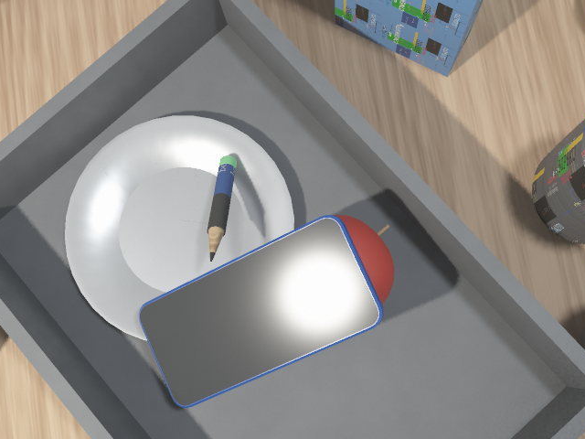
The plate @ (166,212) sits 57.2cm from the camera.
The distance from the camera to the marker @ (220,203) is 52.7cm.
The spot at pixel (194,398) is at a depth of 51.3cm.
